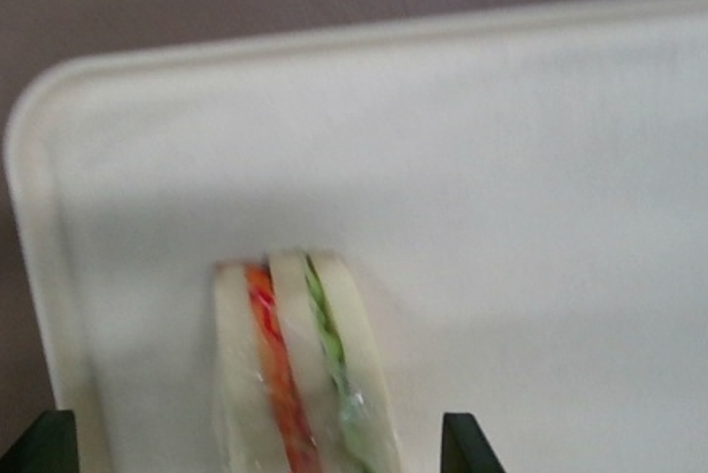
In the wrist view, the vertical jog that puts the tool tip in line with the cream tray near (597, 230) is 0.038 m up.
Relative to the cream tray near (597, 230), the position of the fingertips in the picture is lower.
